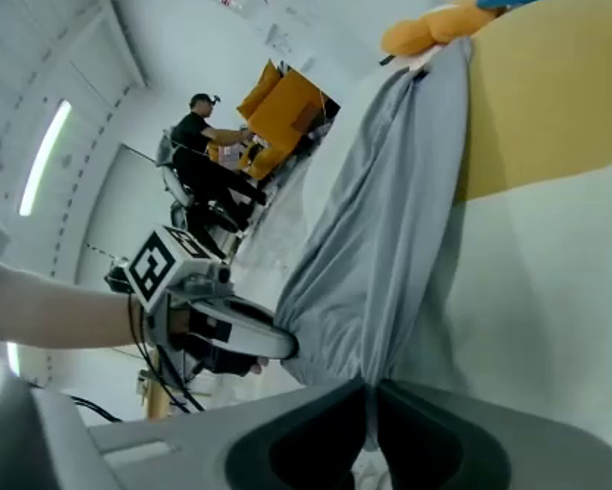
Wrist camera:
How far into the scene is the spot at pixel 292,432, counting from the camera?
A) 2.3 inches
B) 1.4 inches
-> A
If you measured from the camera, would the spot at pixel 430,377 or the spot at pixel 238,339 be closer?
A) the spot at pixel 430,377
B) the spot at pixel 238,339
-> A
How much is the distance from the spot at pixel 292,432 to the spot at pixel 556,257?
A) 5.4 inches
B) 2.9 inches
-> A
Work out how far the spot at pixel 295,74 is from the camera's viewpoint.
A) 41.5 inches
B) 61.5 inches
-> B
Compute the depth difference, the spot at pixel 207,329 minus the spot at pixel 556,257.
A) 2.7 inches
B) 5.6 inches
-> B
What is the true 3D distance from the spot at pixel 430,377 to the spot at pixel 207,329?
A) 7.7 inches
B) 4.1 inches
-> A
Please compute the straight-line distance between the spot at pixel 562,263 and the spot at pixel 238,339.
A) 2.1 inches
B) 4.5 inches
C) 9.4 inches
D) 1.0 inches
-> C
